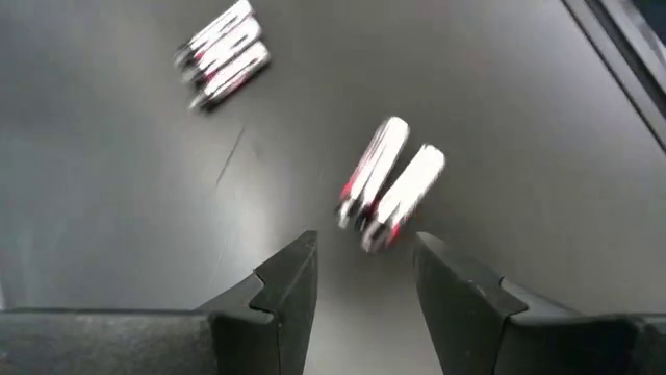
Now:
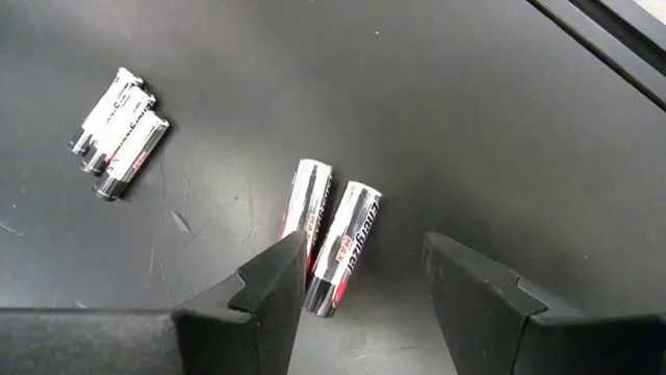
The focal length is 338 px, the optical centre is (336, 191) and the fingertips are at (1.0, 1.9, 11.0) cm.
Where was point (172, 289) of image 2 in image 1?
[234, 204]
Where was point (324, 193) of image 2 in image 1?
[399, 150]
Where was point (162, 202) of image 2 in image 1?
[245, 126]
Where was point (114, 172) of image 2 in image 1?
[208, 90]
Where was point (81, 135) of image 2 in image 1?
[185, 50]
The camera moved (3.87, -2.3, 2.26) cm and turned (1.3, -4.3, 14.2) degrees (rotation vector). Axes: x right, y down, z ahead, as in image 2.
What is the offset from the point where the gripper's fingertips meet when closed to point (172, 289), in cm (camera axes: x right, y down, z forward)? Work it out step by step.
Same point in image 1: (234, 204)
Lens distortion: small
With the camera's turn undone = (234, 204) rotated by (-1.3, 4.3, -14.2) degrees = (268, 232)
Parallax in x = 268 − 172 = 96 px
Pixels from centre = 268 − 336 = -68 px
Depth = (focal length × move right − pixels from centre × move ahead) / parallax = (338 × 3.87 − (-68) × 2.26) / 96 = (1308.06 − (-153.68)) / 96 = 1461.74 / 96 = 15.2 cm
Right of the camera = (x − centre x) × depth / focal length = (172 − 336) × 15.2 / 338 = -7.4 cm
Down from the camera = (y − centre y) × depth / focal length = (289 − 191) × 15.2 / 338 = 4.4 cm
From the fingertips = (right, down, depth) − fingertips = (-7.4, 4.4, 15.2) − (1.0, 1.9, 11.0) = (-8.4, 2.5, 4.2) cm
Would closing now pinch that exact spot? no
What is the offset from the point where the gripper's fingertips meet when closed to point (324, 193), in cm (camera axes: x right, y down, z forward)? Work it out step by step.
Same point in image 1: (399, 150)
Lens distortion: small
With the camera's turn undone = (399, 150) rotated by (-1.3, 4.3, -14.2) degrees = (414, 140)
Parallax in x = 414 − 324 = 90 px
Pixels from centre = 414 − 336 = 78 px
Depth = (focal length × move right − pixels from centre × move ahead) / parallax = (338 × 3.87 − 78 × 2.26) / 90 = (1308.06 − 176.28) / 90 = 1131.78 / 90 = 12.6 cm
Right of the camera = (x − centre x) × depth / focal length = (324 − 336) × 12.6 / 338 = -0.4 cm
Down from the camera = (y − centre y) × depth / focal length = (193 − 191) × 12.6 / 338 = 0.1 cm
From the fingertips = (right, down, depth) − fingertips = (-0.4, 0.1, 12.6) − (1.0, 1.9, 11.0) = (-1.4, -1.8, 1.6) cm
Would closing now pinch that exact spot? no
